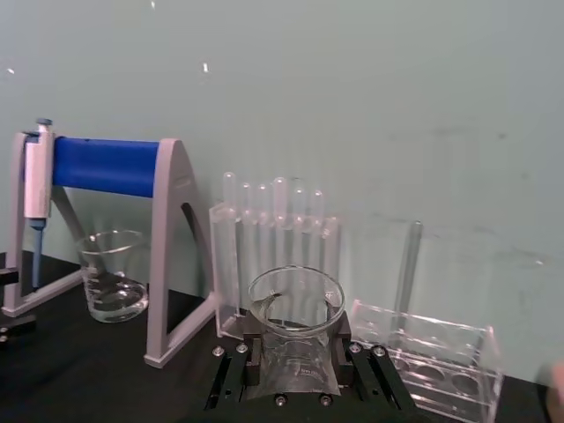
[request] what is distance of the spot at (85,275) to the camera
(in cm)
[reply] Approximately 49 centimeters.
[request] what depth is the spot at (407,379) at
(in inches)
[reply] Approximately 16 inches.
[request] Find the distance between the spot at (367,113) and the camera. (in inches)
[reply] Approximately 15 inches.
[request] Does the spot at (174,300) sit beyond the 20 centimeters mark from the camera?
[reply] Yep.
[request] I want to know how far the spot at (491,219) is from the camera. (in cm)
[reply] Approximately 37 centimeters.
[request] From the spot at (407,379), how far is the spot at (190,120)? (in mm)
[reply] Approximately 436 millimeters.
